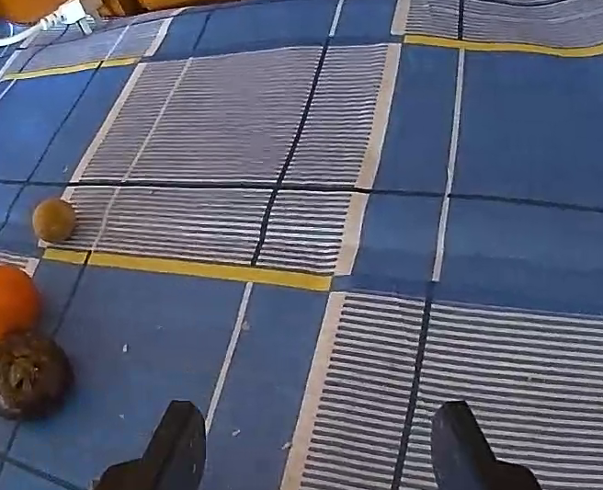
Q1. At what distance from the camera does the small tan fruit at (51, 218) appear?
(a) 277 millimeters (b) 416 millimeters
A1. (a) 277 millimeters

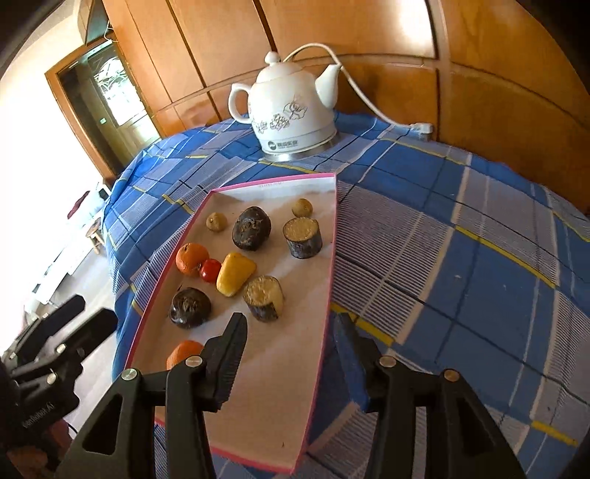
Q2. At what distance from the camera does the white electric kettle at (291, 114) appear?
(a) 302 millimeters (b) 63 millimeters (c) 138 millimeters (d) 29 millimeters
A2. (a) 302 millimeters

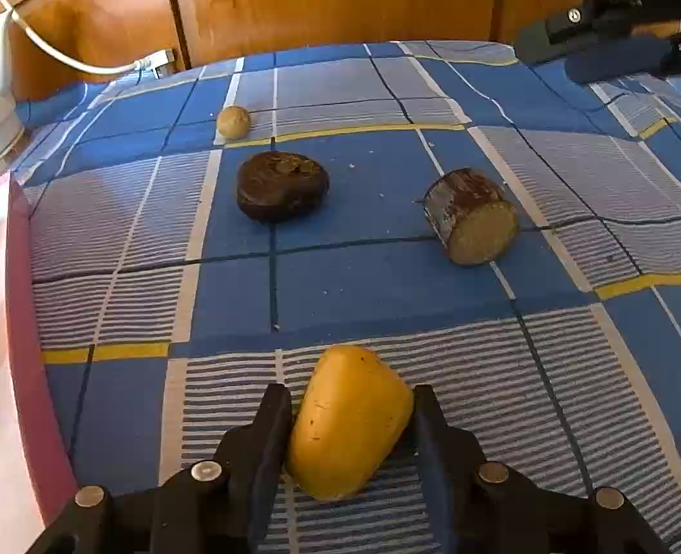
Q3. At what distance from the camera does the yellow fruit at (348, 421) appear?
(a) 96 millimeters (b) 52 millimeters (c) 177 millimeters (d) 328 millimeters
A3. (a) 96 millimeters

